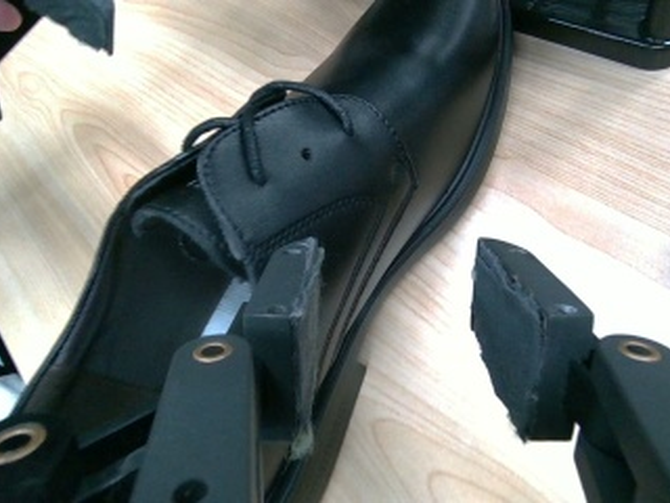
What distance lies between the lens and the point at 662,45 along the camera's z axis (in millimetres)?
187

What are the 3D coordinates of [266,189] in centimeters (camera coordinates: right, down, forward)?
(-2.0, -1.9, 14.0)

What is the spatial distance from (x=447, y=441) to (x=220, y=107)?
0.239 metres

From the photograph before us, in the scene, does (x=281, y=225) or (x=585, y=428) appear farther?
(x=281, y=225)

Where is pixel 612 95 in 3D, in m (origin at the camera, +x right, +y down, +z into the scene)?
(0.127, -0.071, 0.199)

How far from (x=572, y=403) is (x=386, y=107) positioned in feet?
0.409

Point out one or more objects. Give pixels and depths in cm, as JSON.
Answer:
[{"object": "shoe", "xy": [338, 179], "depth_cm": 14.9}]

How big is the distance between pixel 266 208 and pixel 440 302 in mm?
94

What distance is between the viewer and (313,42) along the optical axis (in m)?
0.290

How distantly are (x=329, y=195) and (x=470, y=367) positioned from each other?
0.091m

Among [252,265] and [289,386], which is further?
[252,265]

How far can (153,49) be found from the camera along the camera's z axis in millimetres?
356

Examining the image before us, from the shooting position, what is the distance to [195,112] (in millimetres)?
308

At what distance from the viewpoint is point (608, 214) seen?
0.592 feet

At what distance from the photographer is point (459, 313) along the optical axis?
0.621ft

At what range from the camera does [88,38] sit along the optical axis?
0.640 ft

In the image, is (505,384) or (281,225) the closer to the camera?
(505,384)

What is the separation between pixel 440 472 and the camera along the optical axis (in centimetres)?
17.0
